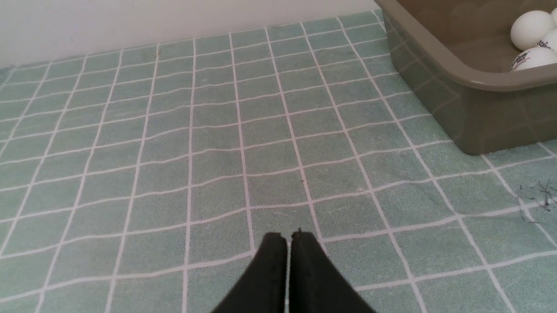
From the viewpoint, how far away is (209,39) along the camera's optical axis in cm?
53.3

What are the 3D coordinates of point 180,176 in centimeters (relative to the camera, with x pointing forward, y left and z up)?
(34.2, 8.2, -1.7)

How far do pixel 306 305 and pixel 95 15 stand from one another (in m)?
0.53

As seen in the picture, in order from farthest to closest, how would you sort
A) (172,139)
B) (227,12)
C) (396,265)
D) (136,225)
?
(227,12) > (172,139) > (136,225) > (396,265)

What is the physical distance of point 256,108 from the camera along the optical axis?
408 millimetres

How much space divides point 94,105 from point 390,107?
0.30m

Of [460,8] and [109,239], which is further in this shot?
[460,8]

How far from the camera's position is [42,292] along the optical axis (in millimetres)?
269

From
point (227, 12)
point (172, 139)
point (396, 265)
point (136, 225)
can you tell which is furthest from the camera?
point (227, 12)

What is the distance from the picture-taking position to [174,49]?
521 mm

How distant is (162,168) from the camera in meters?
0.35

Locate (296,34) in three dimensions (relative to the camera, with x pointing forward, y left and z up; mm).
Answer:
(523, -23, 155)

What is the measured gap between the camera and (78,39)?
0.53 meters

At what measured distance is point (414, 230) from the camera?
28.0 cm

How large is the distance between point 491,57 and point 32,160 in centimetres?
46.2

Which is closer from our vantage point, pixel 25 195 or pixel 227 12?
pixel 25 195

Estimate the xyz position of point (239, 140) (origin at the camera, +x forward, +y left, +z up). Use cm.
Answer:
(37.2, 3.6, 1.5)

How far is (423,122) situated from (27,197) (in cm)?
34.1

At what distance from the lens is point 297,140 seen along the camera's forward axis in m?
0.36

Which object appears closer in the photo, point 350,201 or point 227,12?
point 350,201

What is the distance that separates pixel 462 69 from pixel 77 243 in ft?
0.95

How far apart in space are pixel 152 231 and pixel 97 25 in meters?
0.34

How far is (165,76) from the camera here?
1.549ft
